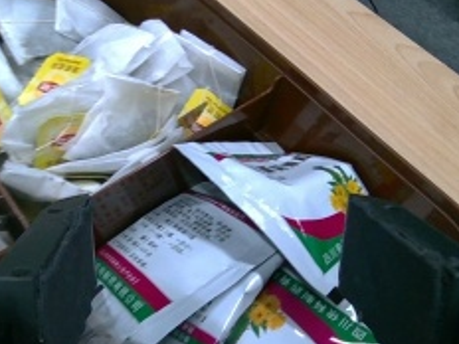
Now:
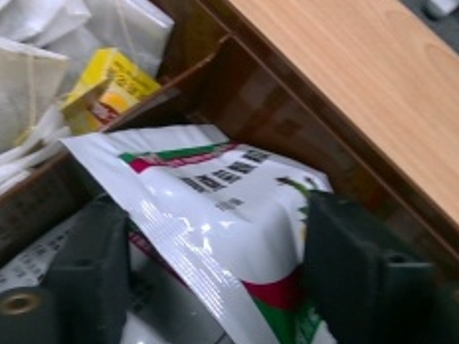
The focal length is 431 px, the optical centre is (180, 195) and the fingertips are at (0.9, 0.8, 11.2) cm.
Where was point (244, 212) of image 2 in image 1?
[288, 182]
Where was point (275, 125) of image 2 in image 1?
[320, 137]
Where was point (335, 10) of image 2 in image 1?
[375, 64]
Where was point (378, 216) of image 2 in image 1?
[397, 198]
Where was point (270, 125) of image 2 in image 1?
[316, 138]
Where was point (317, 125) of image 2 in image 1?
[348, 135]
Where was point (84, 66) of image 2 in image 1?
[186, 99]
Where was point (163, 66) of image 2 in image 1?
[238, 100]
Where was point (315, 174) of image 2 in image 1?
[343, 164]
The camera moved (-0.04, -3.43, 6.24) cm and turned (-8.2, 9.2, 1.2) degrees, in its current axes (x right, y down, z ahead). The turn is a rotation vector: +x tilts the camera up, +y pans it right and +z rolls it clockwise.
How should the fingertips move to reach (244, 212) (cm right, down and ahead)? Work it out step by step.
In image 1: (288, 182)
Lens distortion: small
Without the rotation = (288, 182) rotated by (8.2, -9.2, -1.2) degrees = (217, 119)
Parallax in y = 119 - 212 = -93 px
Pixels from centre = 119 - 195 = -76 px
Depth = (focal length × move down - pixels from centre × move ahead) / parallax = (431 × (-3.43) - (-76) × 6.24) / (-93) = (-1478.33 - (-474.24)) / (-93) = -1004.09 / (-93) = 10.8 cm
Right of the camera = (x - centre x) × depth / focal length = (244 - 180) × 10.8 / 431 = 1.6 cm
Down from the camera = (y - centre y) × depth / focal length = (212 - 195) × 10.8 / 431 = 0.4 cm
From the fingertips = (right, down, depth) - fingertips = (1.6, 0.4, 10.8) - (0.9, 0.8, 11.2) = (0.7, -0.4, -0.4) cm
If I closed now, would that point be between the fingertips? yes
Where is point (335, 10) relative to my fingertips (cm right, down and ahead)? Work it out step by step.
In image 1: (375, 64)
Lens distortion: small
Without the rotation = (375, 64) rotated by (8.2, -9.2, -1.2) degrees = (301, 0)
Parallax in x = 301 - 335 = -34 px
Pixels from centre = 301 - 180 = 121 px
Depth = (focal length × move right - pixels from centre × move ahead) / parallax = (431 × (-0.04) - 121 × 6.24) / (-34) = (-17.24 - 755.04) / (-34) = -772.28 / (-34) = 22.7 cm
Right of the camera = (x - centre x) × depth / focal length = (335 - 180) × 22.7 / 431 = 8.2 cm
Down from the camera = (y - centre y) × depth / focal length = (10 - 195) × 22.7 / 431 = -9.7 cm
From the fingertips = (right, down, depth) - fingertips = (8.2, -9.7, 22.7) - (0.9, 0.8, 11.2) = (7.3, -10.5, 11.5) cm
If I closed now, would that point be between the fingertips? no
